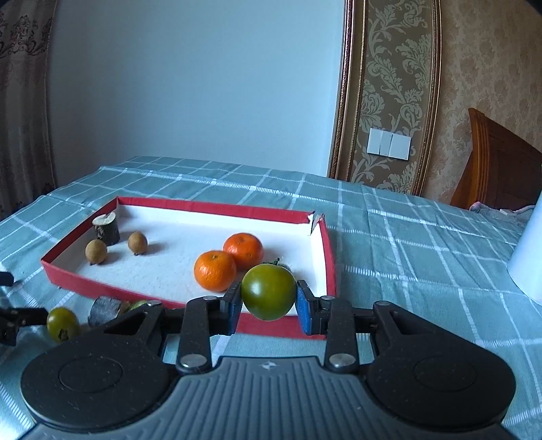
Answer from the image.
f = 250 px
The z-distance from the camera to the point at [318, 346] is 8 in.
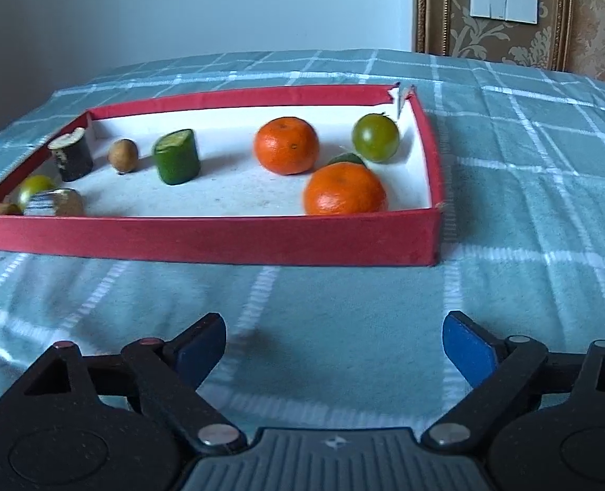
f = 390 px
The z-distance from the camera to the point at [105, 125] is 14 in.
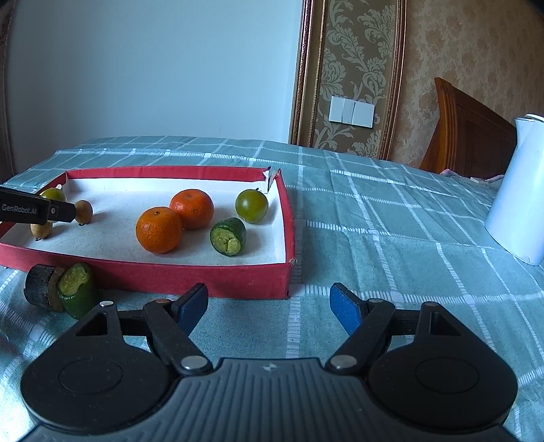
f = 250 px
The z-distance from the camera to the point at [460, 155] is 33 in.
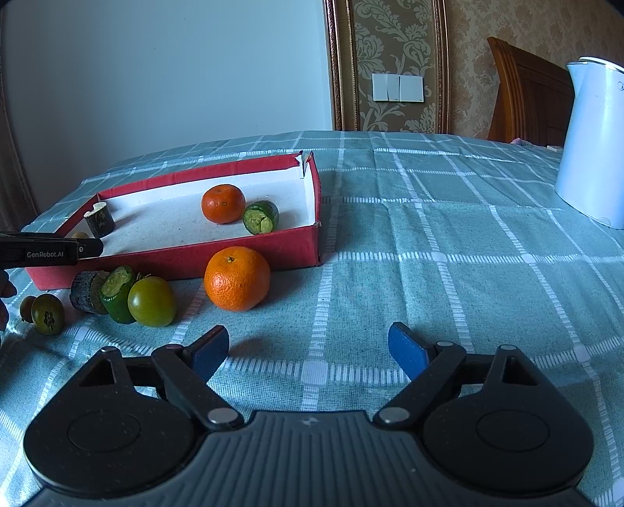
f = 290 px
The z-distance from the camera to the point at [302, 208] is 12 in.
